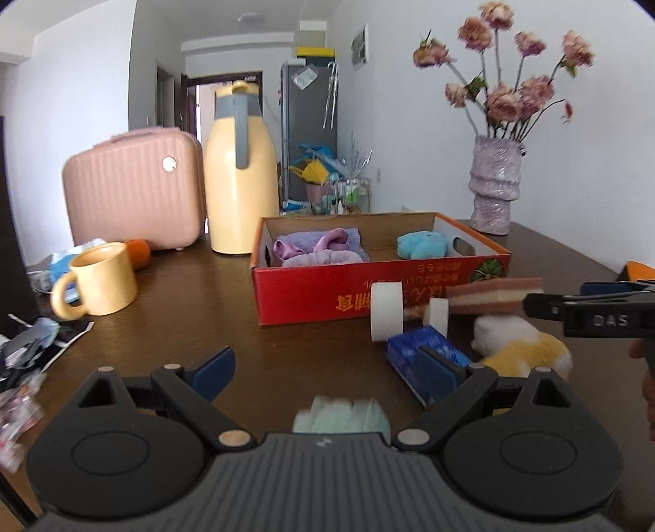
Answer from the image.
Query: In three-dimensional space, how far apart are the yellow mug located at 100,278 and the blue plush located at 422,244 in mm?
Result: Approx. 494mm
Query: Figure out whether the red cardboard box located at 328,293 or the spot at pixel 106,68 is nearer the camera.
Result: The red cardboard box located at 328,293
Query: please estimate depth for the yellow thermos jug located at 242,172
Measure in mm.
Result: Approx. 487mm
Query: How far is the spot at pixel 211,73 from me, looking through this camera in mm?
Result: Approx. 3704mm
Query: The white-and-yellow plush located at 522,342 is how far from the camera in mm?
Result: Approx. 215mm
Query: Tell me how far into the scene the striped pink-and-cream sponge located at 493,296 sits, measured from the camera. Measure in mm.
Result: Approx. 264mm
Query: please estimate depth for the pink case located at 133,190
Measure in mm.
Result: Approx. 486mm
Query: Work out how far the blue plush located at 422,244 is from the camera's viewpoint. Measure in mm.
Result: Approx. 494mm
